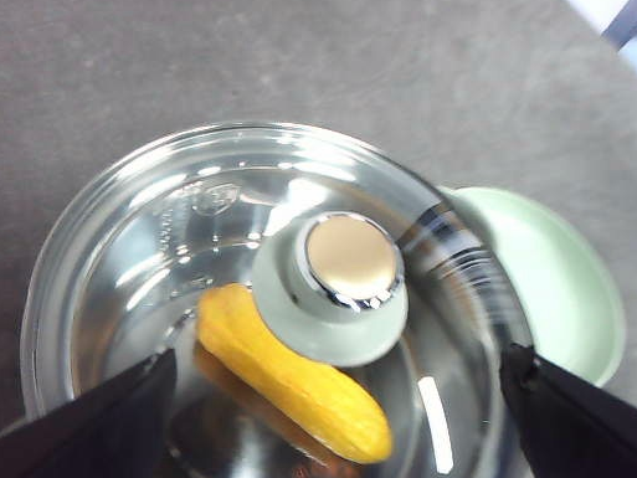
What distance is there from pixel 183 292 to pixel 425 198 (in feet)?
0.498

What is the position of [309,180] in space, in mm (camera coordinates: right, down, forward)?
(-5, -34, 333)

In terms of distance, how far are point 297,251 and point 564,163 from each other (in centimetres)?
49.3

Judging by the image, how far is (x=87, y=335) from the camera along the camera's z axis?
0.257m

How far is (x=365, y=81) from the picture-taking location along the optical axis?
0.589 meters

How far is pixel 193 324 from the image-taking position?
324 millimetres

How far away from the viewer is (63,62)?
48.6 cm

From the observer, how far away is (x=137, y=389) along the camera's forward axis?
0.108m

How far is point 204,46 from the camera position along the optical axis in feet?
1.789

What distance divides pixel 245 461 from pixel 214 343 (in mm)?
64

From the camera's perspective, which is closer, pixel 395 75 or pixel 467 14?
pixel 395 75

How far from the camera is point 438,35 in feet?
2.215

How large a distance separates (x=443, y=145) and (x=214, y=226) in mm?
317

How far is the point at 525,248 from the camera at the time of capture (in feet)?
1.713

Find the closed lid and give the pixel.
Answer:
[271,338]

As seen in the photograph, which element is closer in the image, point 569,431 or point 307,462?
point 569,431

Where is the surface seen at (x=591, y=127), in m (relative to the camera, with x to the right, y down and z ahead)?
(0.326, -0.133, 0.666)

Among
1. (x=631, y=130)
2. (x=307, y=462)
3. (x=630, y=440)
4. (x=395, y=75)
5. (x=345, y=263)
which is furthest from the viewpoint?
(x=631, y=130)
